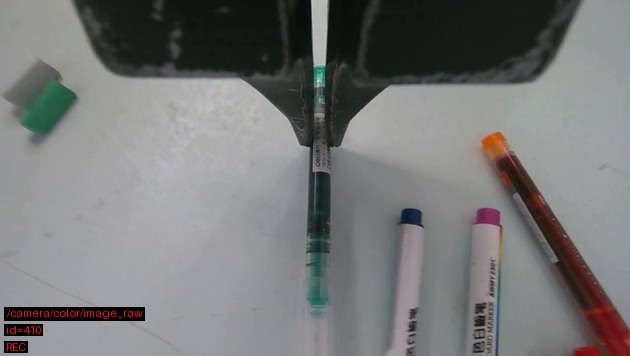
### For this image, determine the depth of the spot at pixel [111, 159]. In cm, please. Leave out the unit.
16.9

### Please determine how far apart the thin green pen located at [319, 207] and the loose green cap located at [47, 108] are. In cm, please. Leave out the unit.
16.9

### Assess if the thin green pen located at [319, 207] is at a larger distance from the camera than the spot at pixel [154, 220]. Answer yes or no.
No.

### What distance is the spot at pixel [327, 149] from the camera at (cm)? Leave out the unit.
13.8

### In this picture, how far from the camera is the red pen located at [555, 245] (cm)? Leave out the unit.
12.2

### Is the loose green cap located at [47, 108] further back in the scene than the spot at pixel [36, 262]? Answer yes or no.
Yes.

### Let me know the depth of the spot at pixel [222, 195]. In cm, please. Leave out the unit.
15.4

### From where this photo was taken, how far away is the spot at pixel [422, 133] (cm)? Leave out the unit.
15.7

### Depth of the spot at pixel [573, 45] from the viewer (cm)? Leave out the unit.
16.8

